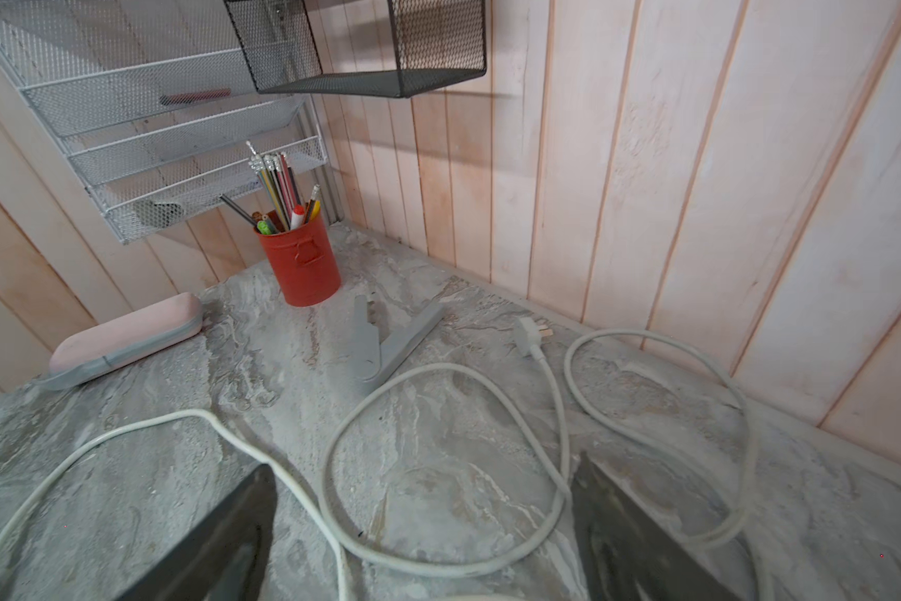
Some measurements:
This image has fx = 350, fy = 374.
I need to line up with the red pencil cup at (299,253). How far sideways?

0.179 metres to the left

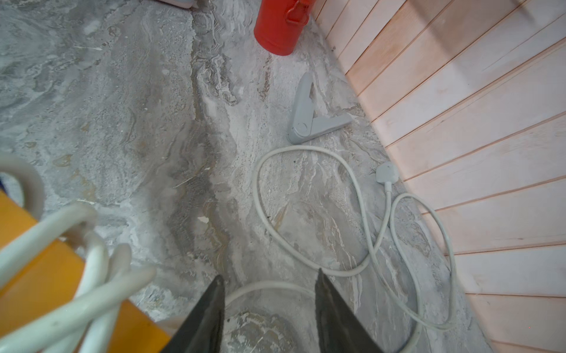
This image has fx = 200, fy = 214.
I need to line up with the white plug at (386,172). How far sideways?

0.200 metres to the right

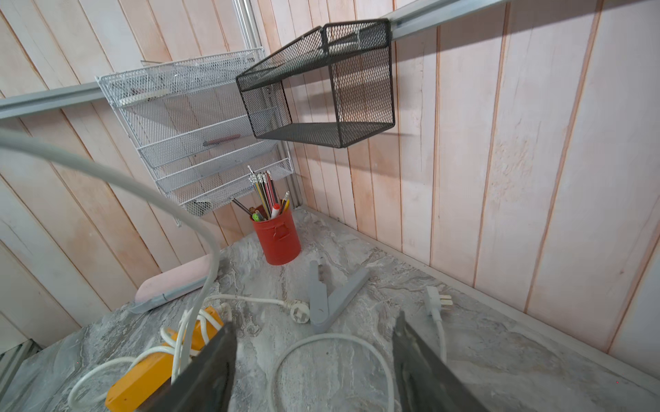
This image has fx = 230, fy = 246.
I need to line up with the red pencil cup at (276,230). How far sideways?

0.092 metres to the left

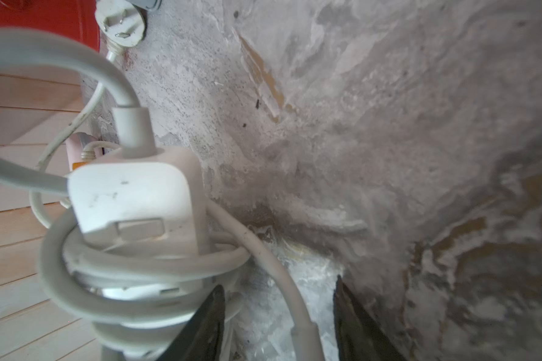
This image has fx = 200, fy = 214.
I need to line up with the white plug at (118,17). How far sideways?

0.137 metres to the left

